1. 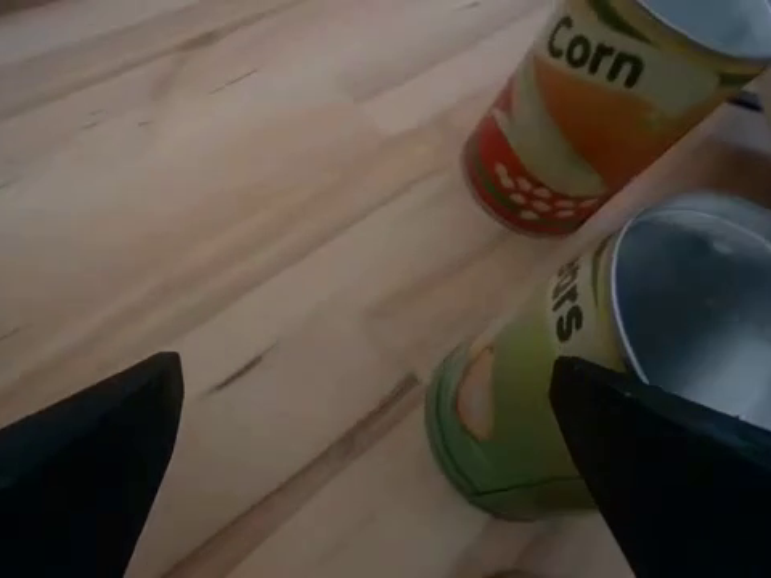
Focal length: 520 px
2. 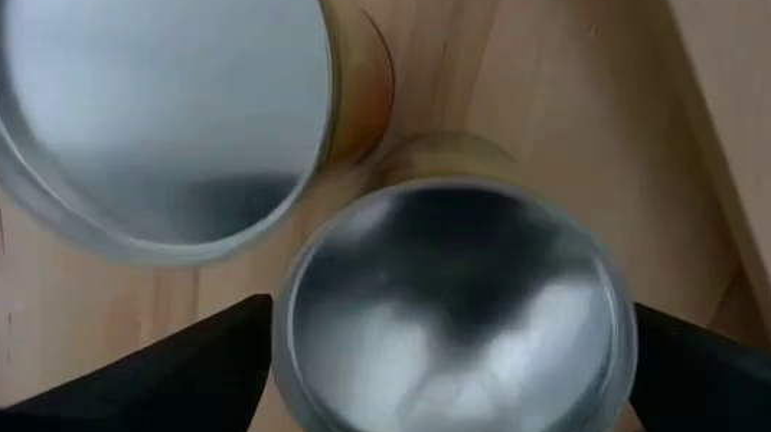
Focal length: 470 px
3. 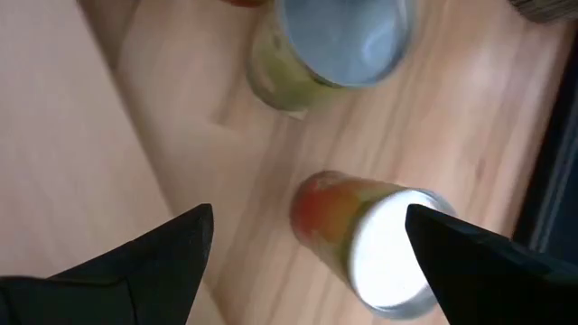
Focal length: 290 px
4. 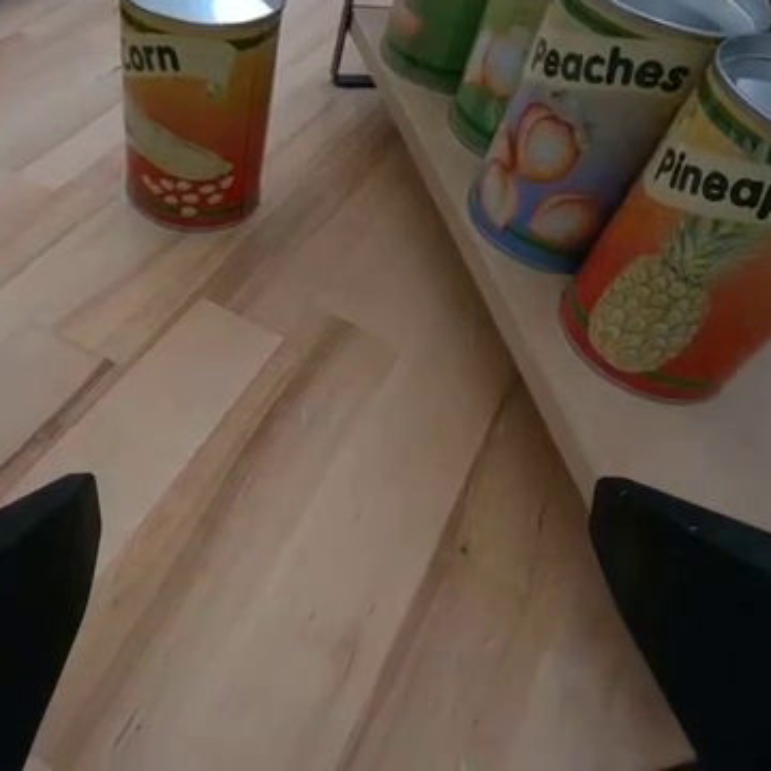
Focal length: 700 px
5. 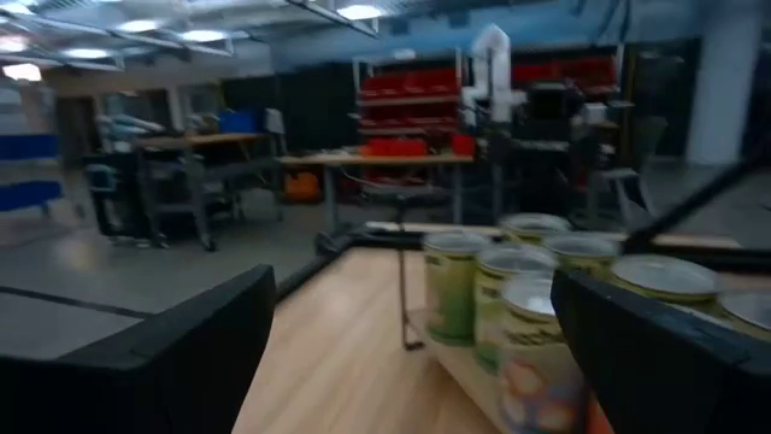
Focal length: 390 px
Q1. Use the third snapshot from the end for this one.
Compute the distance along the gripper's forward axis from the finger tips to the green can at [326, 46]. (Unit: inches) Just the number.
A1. 1.8

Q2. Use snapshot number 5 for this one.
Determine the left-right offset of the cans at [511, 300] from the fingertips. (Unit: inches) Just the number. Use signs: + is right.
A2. 2.8

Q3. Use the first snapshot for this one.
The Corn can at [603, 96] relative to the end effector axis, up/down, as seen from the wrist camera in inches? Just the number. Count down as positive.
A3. -2.3

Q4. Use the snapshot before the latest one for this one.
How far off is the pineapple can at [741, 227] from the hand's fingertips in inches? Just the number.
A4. 6.3

